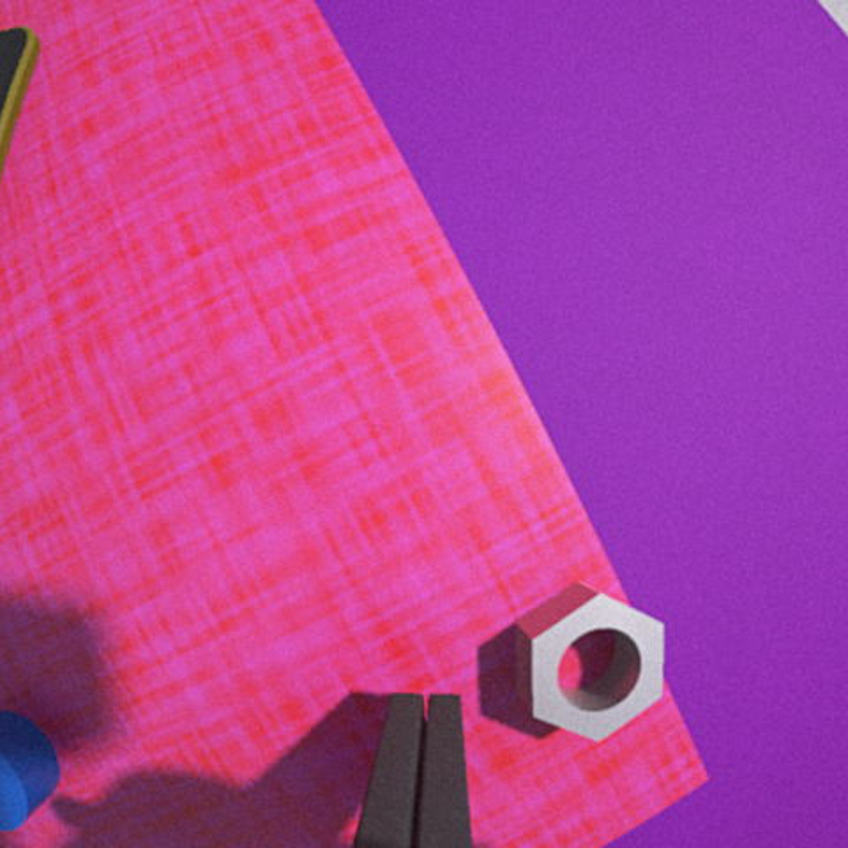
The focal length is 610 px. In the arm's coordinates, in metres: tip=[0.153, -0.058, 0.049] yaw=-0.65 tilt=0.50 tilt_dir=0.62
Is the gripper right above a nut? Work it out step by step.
Nut: pixel (608, 691)
Where the gripper would land: (422, 689)
Gap right in the image ≈ 0.045 m
Gap up in the image ≈ -0.001 m
Image right, in the arm's axes = (cos(yaw), sin(yaw)) = (cos(-0.65), sin(-0.65)) = (0.796, -0.605)
Image up, in the arm's axes = (-sin(yaw), cos(yaw)) = (0.605, 0.796)
Move = gap right × image right + gap up × image up = 0.045 × (0.796, -0.605) + (-0.001) × (0.605, 0.796) = (0.035, -0.028) m
Target = tip + move = (0.153, -0.058) + (0.035, -0.028) = (0.188, -0.086) m
Distance to move = √(0.035² + (-0.028)²) = 0.045 m
Lined up (within 0.02 m)? 0.045 ≥ 0.02, so no
